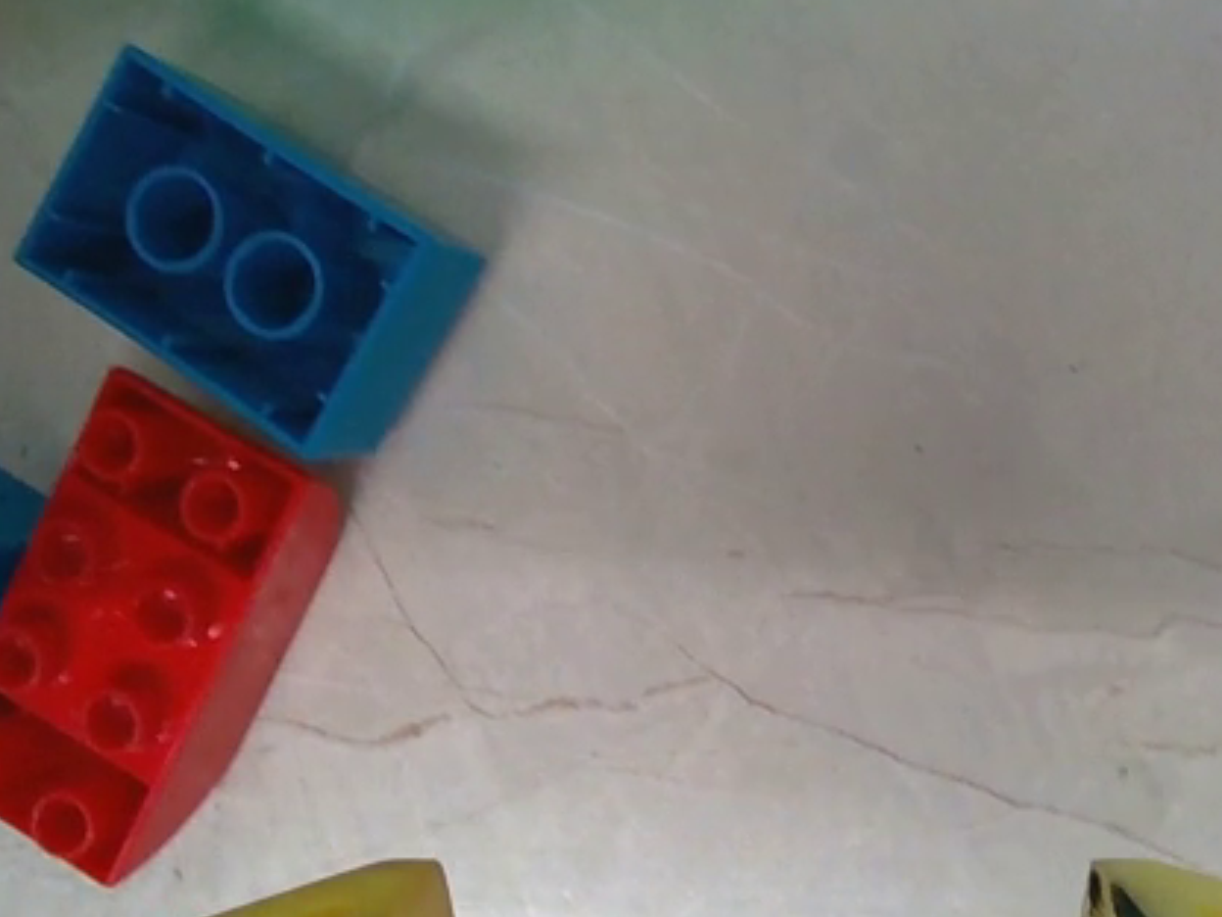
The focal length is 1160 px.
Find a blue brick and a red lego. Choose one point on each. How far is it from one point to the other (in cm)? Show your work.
Blue brick: pixel (301, 298), depth ~ 14.8 cm
Red lego: pixel (183, 542), depth ~ 15.1 cm
Offset in the image plane ~ 3.6 cm
Depth offset = 15.1 - 14.8 = 0.3 cm
Total distance = sqrt(offset in the image plane**2 + depth offset**2) = sqrt(3.6**2 + 0.3**2) = 3.6 cm
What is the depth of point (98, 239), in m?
0.150
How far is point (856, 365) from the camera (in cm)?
15.6
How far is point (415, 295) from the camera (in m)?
0.145
